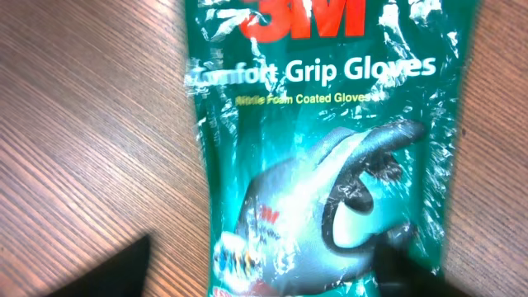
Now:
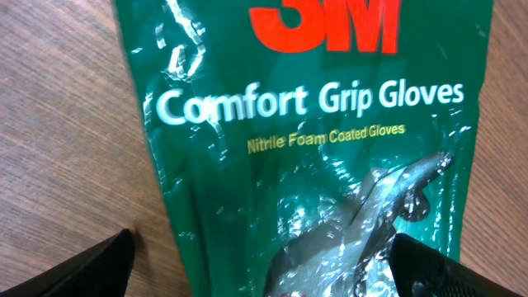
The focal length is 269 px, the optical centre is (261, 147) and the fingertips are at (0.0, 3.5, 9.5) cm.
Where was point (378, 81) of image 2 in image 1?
[342, 58]
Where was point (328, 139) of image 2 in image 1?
[295, 101]
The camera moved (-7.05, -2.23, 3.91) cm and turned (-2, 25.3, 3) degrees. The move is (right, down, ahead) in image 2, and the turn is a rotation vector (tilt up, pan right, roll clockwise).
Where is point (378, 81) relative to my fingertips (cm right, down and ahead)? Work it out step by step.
Match in image 1: (342, 58)
Lens distortion: small
With the camera's turn undone = (342, 58) rotated by (2, -25.3, -3) degrees = (216, 49)
Shift in x = 216 - 378 = -162 px
Pixels from centre = 216 - 261 = -45 px
Depth = (focal length * move right - pixels from centre * move ahead) / shift = (269 * (-7.05) - (-45) * 3.91) / (-162) = (-1896.45 - (-175.95)) / (-162) = -1720.5 / (-162) = 10.6 cm
Right of the camera = (x - centre x) * depth / focal length = (378 - 261) * 10.6 / 269 = 4.6 cm
Down from the camera = (y - centre y) * depth / focal length = (81 - 147) * 10.6 / 269 = -2.6 cm
Offset = (right, down, depth) - fingertips = (4.6, -2.6, 10.6) - (0.0, 3.5, 9.5) = (4.6, -6.1, 1.1) cm
Between the fingers? no
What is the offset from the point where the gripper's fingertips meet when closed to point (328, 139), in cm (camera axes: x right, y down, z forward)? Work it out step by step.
Match in image 1: (295, 101)
Lens distortion: small
With the camera's turn undone = (295, 101) rotated by (2, -25.3, -3) degrees = (170, 90)
Shift in x = 170 - 328 = -158 px
Pixels from centre = 170 - 261 = -91 px
Depth = (focal length * move right - pixels from centre * move ahead) / shift = (269 * (-7.05) - (-91) * 3.91) / (-158) = (-1896.45 - (-355.81)) / (-158) = -1540.64 / (-158) = 9.8 cm
Right of the camera = (x - centre x) * depth / focal length = (328 - 261) * 9.8 / 269 = 2.4 cm
Down from the camera = (y - centre y) * depth / focal length = (139 - 147) * 9.8 / 269 = -0.3 cm
Offset = (right, down, depth) - fingertips = (2.4, -0.3, 9.8) - (0.0, 3.5, 9.5) = (2.4, -3.8, 0.3) cm
Between the fingers? no
